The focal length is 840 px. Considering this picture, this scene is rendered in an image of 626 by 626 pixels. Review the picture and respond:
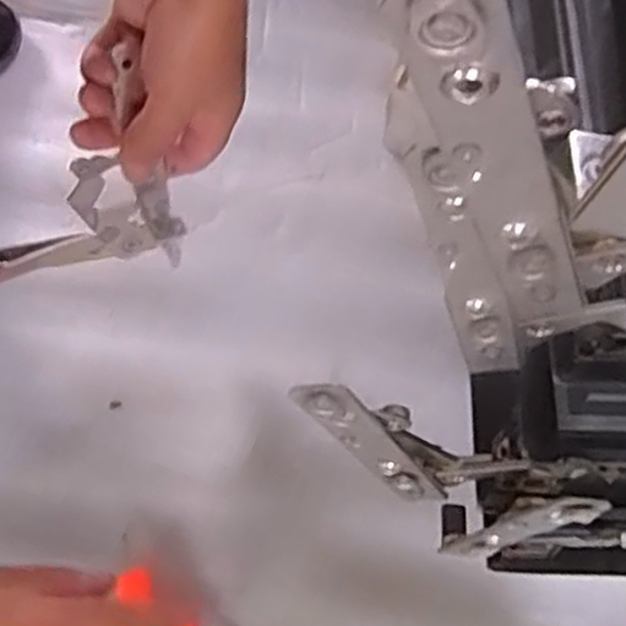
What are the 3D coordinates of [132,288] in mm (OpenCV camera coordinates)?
(-119, -16, 554)

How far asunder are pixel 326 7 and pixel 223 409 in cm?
33.6

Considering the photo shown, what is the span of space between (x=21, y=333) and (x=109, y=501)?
130 millimetres

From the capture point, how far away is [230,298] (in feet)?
1.800

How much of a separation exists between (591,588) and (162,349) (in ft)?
0.979

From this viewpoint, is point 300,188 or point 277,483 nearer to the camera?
point 277,483

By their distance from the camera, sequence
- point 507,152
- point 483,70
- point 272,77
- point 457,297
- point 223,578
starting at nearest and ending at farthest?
point 483,70 → point 507,152 → point 457,297 → point 223,578 → point 272,77

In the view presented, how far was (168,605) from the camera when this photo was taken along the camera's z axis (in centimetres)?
46.4

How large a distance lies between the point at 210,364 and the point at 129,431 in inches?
2.59

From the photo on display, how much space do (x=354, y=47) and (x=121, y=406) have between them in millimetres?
326

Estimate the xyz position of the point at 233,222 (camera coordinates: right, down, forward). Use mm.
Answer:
(-55, -63, 584)

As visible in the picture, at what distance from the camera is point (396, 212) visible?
592mm

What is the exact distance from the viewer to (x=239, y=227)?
0.581 meters

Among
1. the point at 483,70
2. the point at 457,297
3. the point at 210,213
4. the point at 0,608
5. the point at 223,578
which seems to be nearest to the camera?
the point at 483,70

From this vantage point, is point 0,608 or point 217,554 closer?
point 0,608

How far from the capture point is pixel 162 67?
38.3 cm

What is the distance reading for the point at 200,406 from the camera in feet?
1.720

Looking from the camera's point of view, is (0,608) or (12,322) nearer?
(0,608)

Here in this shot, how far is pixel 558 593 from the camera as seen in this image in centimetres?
48.4

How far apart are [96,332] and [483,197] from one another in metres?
0.400

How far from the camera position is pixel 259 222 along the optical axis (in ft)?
1.920

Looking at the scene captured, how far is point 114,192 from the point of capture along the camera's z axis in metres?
0.464

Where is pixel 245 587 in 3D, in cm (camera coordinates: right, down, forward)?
(-3.8, 15.5, 46.9)
